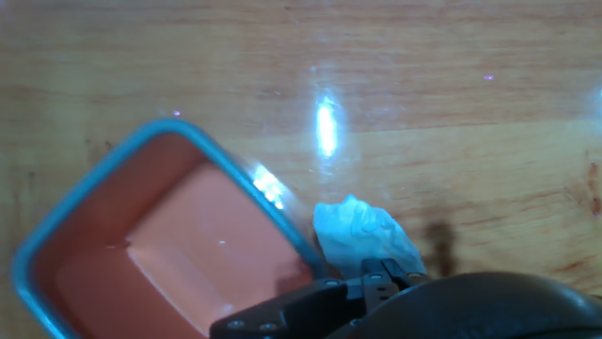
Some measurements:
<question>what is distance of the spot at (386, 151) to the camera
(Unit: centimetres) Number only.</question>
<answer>40.8</answer>
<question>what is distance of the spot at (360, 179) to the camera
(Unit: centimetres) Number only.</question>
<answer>40.8</answer>
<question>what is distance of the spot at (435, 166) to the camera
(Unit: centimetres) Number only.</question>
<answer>40.6</answer>
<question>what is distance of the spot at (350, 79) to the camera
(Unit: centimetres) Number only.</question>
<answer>41.0</answer>
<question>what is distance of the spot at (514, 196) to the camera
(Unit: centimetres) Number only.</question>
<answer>40.3</answer>
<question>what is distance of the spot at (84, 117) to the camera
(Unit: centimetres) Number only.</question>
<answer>41.7</answer>
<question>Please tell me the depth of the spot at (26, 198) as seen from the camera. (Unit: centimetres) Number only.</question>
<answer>41.8</answer>
